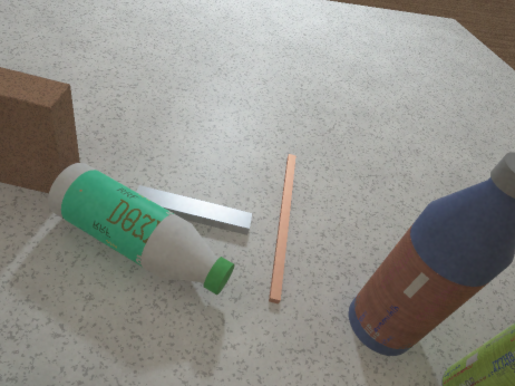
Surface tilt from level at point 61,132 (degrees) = 90 degrees
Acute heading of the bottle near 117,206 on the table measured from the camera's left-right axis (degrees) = 27 degrees
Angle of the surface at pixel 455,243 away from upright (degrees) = 26 degrees
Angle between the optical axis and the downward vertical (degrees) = 47 degrees
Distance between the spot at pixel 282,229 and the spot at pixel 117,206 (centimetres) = 17.1 cm
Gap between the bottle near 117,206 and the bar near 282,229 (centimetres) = 4.2 cm
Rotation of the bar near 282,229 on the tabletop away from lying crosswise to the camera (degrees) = 82 degrees
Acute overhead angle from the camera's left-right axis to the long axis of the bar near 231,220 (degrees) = 7 degrees
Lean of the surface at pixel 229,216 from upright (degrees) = 89 degrees
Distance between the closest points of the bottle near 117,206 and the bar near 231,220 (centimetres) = 1.3 cm
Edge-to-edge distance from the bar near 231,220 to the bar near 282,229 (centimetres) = 3.1 cm
